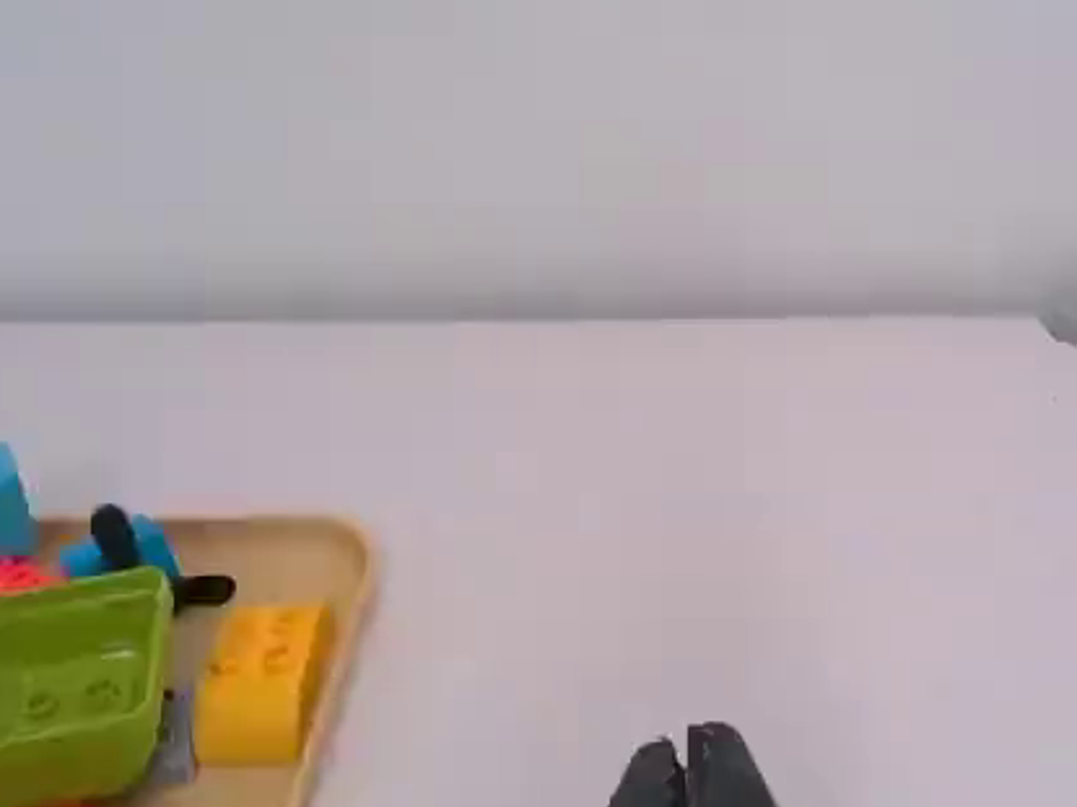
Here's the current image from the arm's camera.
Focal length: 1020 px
### I'd like to know the width of the yellow block. Reply in plain English.
The real-world width of the yellow block is close to 0.036 m.

### What's the biggest dimension of the yellow block? Reply in plain English.
The physical length of the yellow block comes to roughly 0.052 m.

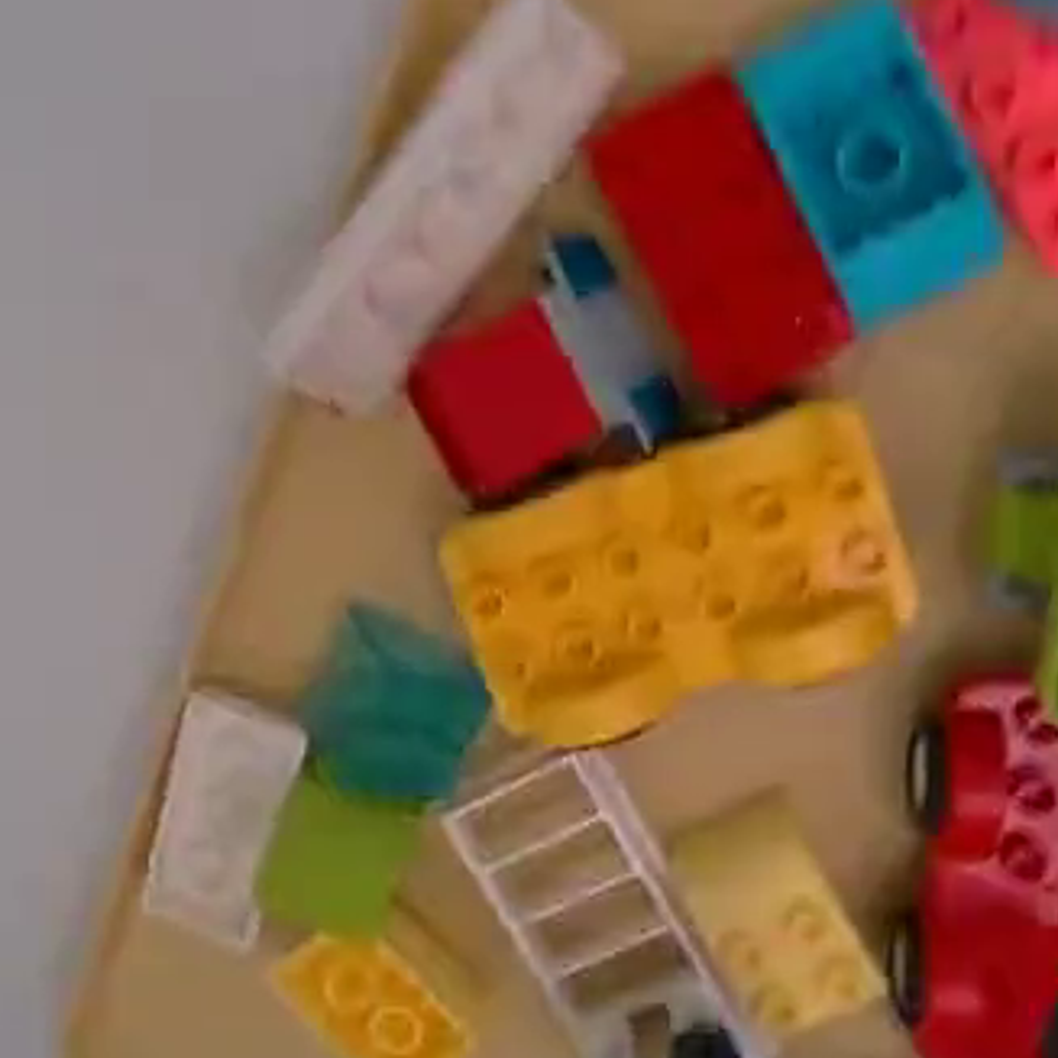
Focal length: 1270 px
### I'd like to know the width of the yellow wheeled block at <684, 574>. Reply in plain English.
The real-world width of the yellow wheeled block at <684, 574> is close to 0.052 m.

### What's the biggest dimension of the white block at <448, 189>? Reply in plain English.
The physical length of the white block at <448, 189> comes to roughly 0.099 m.

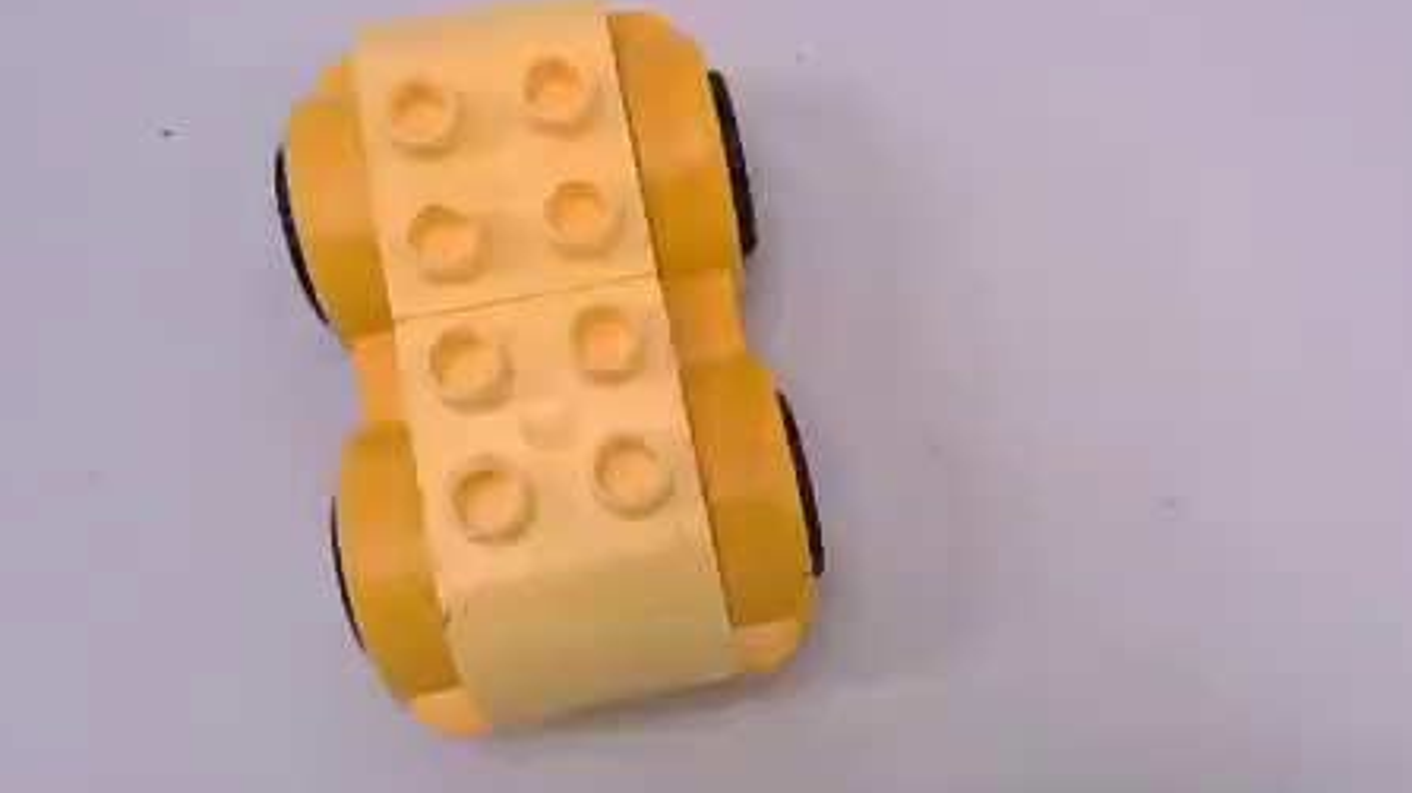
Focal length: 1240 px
### I'd like to know the width of the yellow four-wheeled car. Reply in plain English.
The real-world width of the yellow four-wheeled car is close to 0.052 m.

### What's the biggest dimension of the yellow four-wheeled car? Reply in plain English.
The physical length of the yellow four-wheeled car comes to roughly 0.089 m.

